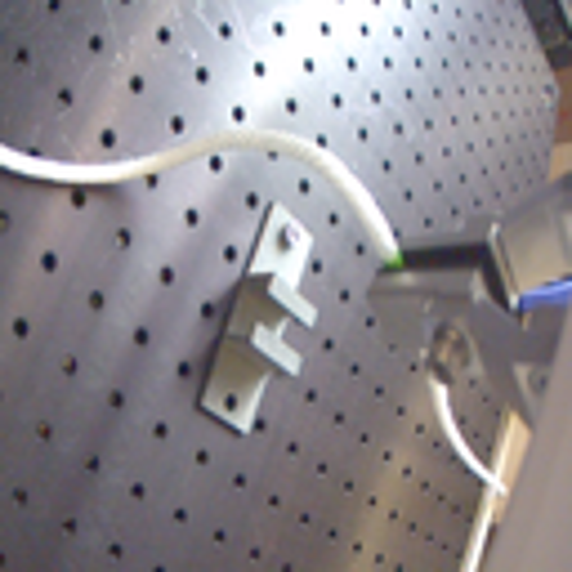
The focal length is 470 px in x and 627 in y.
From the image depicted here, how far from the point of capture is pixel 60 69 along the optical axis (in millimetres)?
180

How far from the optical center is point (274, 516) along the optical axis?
0.246 m

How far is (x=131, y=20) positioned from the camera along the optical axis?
0.653 ft

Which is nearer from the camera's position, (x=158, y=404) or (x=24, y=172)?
(x=24, y=172)

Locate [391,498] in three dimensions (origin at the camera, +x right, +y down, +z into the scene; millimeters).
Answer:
(68, 105, 299)

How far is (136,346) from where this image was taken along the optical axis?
203 millimetres

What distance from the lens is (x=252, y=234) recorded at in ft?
0.781

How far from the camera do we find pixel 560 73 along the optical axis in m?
0.988

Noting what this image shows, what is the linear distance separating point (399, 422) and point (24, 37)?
0.896ft

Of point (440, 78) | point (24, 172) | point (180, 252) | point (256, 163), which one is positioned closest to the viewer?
point (24, 172)

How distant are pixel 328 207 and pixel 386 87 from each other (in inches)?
3.30

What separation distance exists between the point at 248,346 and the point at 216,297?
2.7 centimetres

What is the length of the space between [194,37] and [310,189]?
89 mm

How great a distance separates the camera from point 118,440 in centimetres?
19.8

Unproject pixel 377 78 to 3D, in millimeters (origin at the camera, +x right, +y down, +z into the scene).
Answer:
(57, -104, 292)

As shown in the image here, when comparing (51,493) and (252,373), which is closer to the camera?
(51,493)

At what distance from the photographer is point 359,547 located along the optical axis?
0.286 metres
